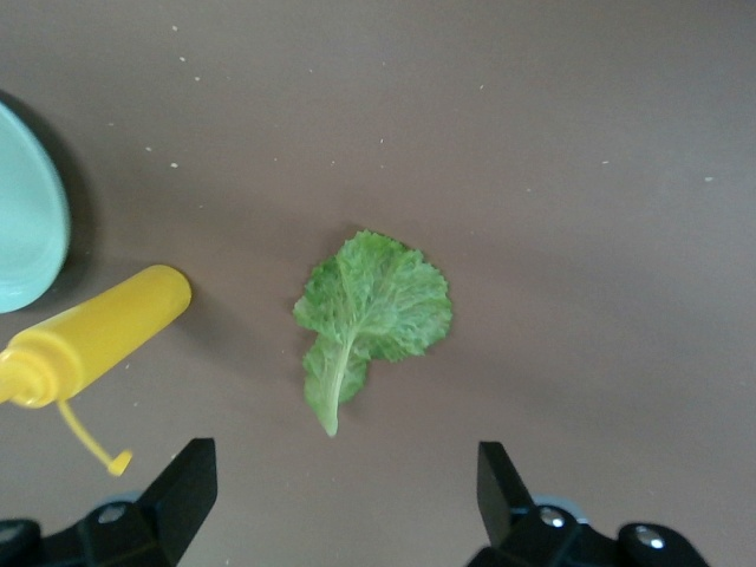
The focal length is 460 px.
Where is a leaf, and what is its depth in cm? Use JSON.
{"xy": [373, 301], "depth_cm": 35.8}
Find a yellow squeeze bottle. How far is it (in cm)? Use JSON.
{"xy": [56, 357], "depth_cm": 26.0}
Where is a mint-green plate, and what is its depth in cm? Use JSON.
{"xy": [36, 221], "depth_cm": 38.0}
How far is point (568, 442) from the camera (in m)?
0.406
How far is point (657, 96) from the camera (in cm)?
30.3
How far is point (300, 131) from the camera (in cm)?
33.6
